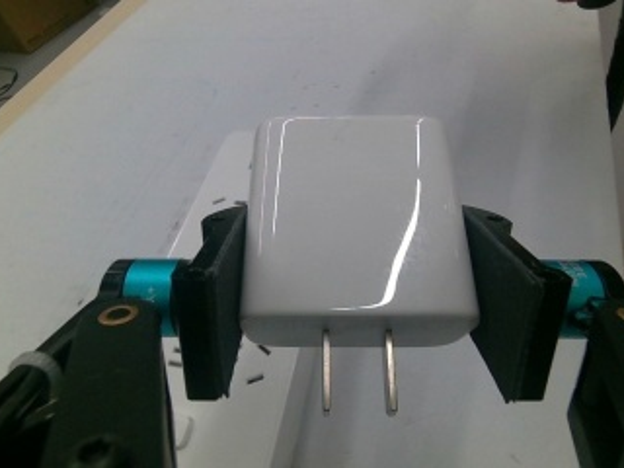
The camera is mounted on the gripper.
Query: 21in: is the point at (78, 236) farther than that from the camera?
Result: No.
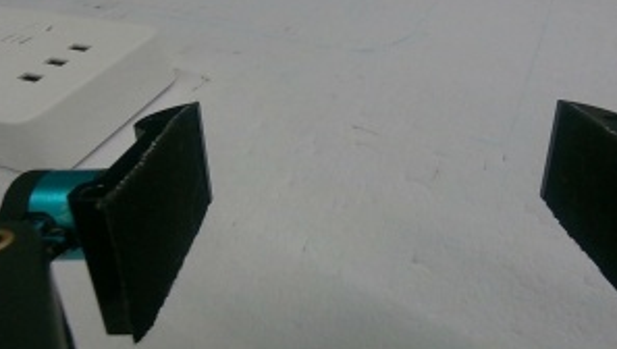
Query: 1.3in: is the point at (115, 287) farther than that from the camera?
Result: Yes.
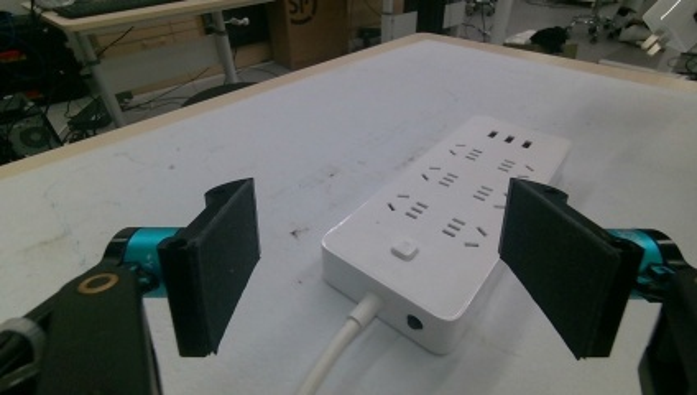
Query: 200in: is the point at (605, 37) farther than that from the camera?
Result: No.
